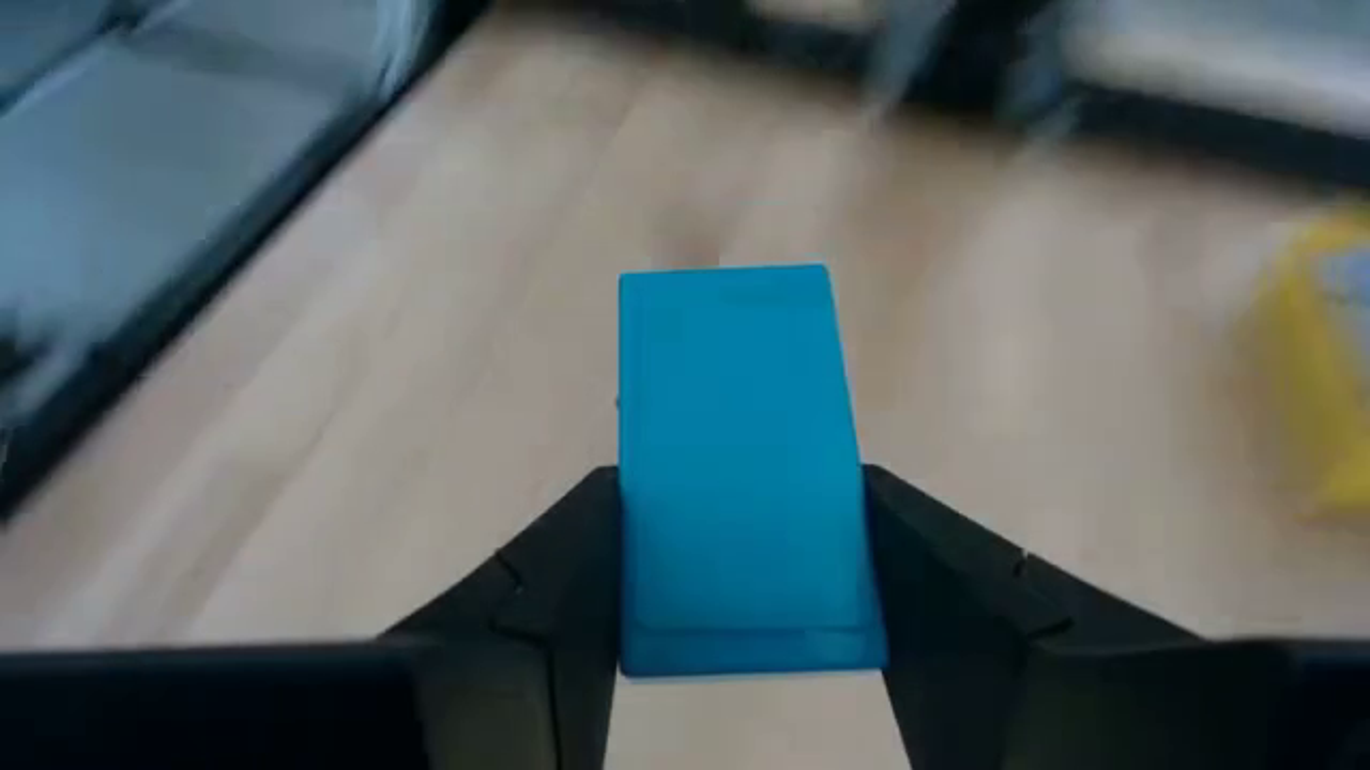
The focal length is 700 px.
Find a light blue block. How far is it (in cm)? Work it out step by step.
Location: (750, 576)
Edges: (620, 475), (860, 465)
Apparent size = sqrt((860 - 620)^2 + (475 - 465)^2) = 240 px
Physical size ≈ 3.2 cm
Distance from the camera = focal length * physical size / apparent size = 700 * 3.2 / 240 = 9.3 cm
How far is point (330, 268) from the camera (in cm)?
33.3
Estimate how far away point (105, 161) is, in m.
0.364
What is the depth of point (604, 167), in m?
0.381
